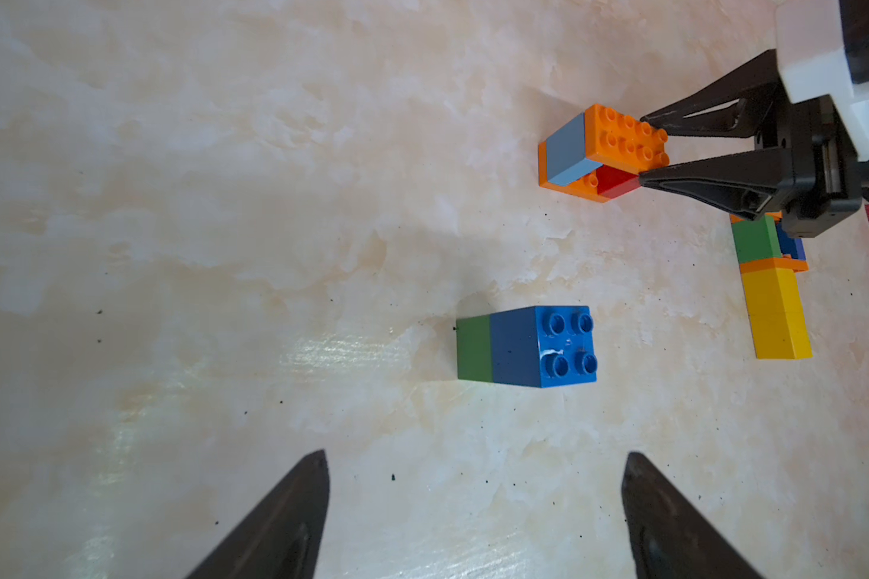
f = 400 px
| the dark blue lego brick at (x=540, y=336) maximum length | 47 mm |
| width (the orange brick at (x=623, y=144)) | 34 mm |
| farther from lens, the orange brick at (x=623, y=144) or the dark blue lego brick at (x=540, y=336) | the orange brick |
